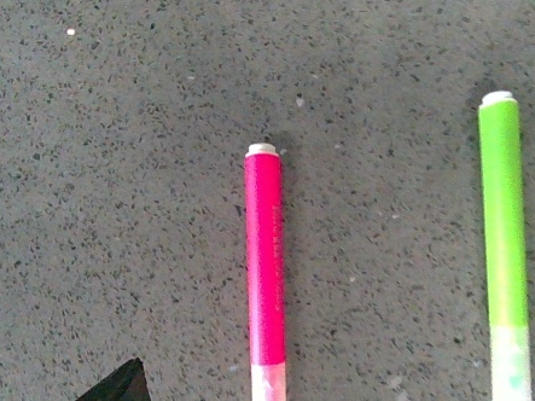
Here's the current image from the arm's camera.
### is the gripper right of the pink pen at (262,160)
yes

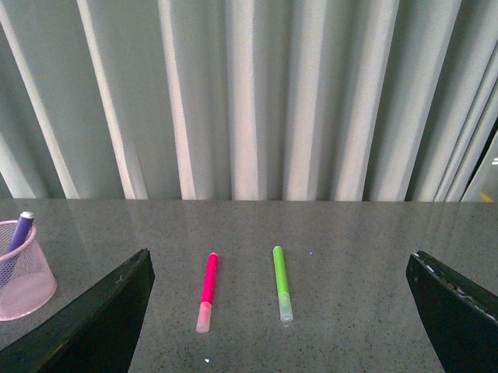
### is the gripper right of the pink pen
yes

